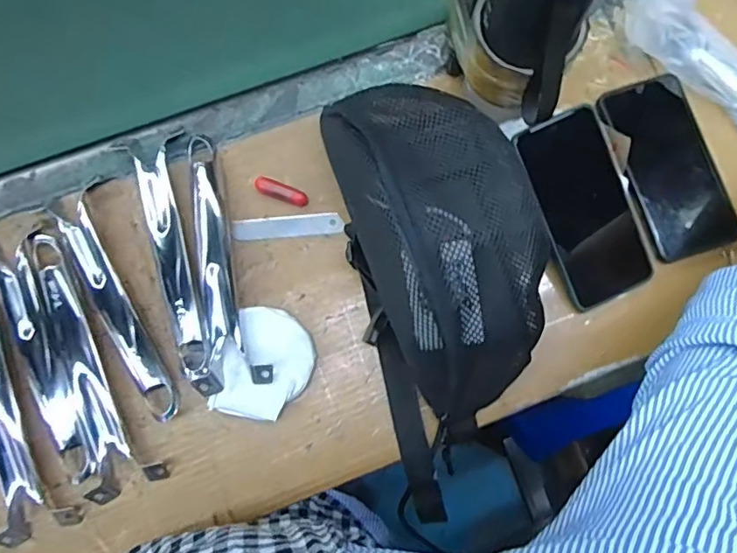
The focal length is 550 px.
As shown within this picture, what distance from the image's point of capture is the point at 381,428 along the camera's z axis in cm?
46.2

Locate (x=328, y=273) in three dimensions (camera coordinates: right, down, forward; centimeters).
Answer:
(-3.5, -0.3, 48.0)

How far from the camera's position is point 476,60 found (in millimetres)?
415

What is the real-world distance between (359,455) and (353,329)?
0.11 m

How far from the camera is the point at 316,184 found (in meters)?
0.49

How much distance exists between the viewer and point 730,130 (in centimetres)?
48.7

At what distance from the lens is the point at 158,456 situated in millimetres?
461

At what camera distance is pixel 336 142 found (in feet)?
1.47

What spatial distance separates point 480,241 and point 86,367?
0.34 metres

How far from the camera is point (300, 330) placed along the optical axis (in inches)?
18.00

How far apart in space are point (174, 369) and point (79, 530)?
0.483 ft

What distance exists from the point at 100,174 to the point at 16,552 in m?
0.32

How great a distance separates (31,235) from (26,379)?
11.9 cm

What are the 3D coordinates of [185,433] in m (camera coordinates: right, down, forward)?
(-0.151, 0.130, 0.460)

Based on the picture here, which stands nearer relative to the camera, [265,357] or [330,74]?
[265,357]

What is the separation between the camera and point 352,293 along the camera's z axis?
1.562ft

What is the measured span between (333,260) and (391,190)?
0.12 m

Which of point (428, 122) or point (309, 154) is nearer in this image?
point (428, 122)

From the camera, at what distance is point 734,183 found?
1.565 feet

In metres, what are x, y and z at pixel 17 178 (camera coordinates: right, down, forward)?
(-0.306, -0.086, 0.493)

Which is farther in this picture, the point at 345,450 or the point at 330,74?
the point at 330,74
